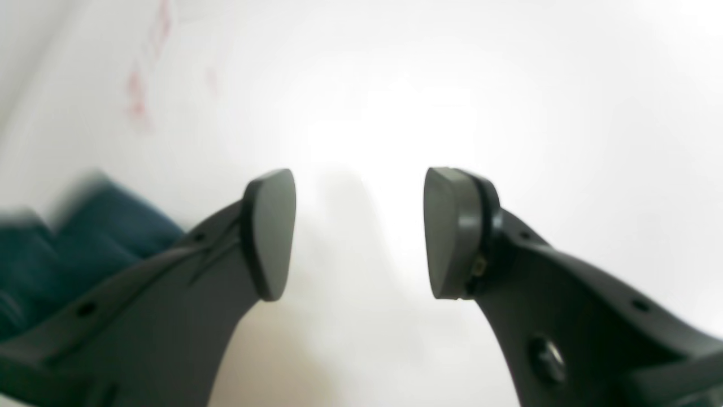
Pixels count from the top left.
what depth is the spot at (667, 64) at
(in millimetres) 180 mm
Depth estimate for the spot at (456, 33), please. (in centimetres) 22.6 cm
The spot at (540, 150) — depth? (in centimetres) 17.7 cm
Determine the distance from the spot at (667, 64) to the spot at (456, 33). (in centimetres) 13.0 cm
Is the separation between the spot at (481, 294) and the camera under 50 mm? no
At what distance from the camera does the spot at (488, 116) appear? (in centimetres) 19.2 cm
